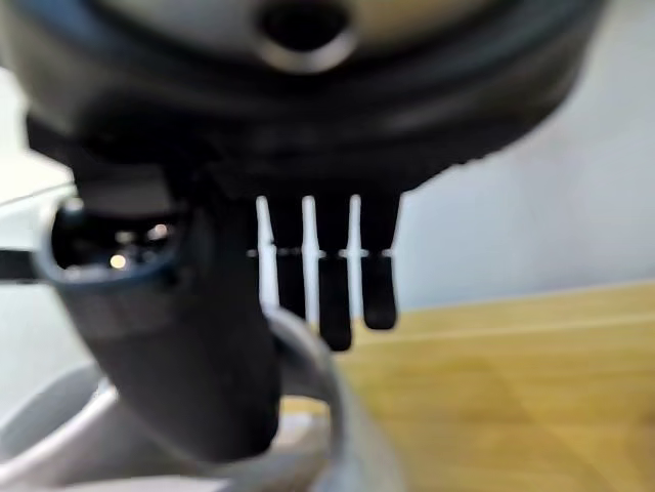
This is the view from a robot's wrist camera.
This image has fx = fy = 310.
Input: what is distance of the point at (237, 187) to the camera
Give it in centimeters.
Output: 6.1 centimeters.
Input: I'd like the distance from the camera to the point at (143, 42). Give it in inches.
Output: 1.5 inches.
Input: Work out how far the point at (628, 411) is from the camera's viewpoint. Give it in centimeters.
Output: 14.4 centimeters.
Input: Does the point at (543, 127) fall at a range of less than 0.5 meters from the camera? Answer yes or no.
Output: Yes.
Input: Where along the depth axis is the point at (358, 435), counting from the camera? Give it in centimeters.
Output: 9.0 centimeters.
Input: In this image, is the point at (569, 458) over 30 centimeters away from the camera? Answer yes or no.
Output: No.
